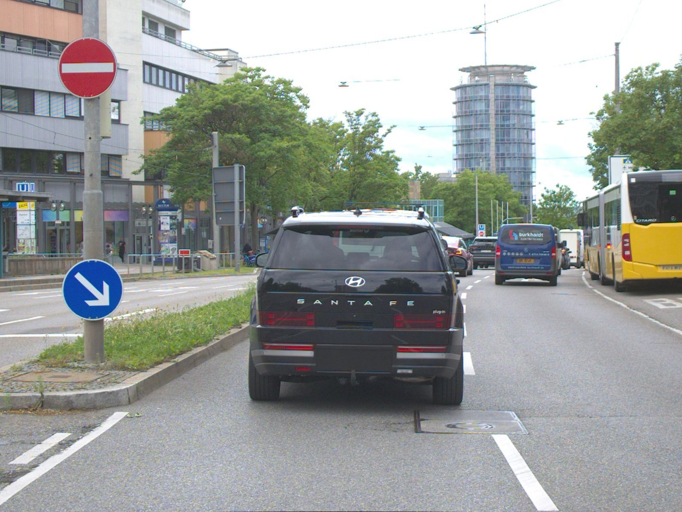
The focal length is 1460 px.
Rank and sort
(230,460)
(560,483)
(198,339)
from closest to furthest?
(560,483), (230,460), (198,339)

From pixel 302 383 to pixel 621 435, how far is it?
100 inches

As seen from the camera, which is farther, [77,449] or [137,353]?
[137,353]

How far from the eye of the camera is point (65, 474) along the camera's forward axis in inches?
360

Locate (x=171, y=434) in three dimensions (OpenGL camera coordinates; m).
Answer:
(-1.29, -1.34, -11.11)

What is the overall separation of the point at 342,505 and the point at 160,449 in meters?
2.45

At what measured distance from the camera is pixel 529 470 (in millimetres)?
9557

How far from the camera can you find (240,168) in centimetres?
7502

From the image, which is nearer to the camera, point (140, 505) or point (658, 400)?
point (140, 505)

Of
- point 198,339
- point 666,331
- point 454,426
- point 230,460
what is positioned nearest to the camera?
point 230,460

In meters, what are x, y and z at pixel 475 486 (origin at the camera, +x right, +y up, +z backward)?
(0.82, -1.40, -8.97)

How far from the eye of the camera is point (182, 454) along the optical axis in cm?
1008

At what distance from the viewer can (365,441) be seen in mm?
10850

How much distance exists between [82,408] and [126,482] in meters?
3.25

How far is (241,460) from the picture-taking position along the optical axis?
32.4 feet

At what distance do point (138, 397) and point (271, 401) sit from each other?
1.32 m

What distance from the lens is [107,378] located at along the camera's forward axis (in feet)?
44.6

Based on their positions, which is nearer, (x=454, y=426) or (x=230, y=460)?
(x=230, y=460)

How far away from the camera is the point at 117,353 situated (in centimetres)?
1473

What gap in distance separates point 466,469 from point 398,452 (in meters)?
0.84

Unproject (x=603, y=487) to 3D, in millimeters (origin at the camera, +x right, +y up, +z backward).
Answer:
(1622, -1417, -9040)

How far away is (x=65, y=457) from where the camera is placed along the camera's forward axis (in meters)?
9.88

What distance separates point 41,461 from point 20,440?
108 centimetres
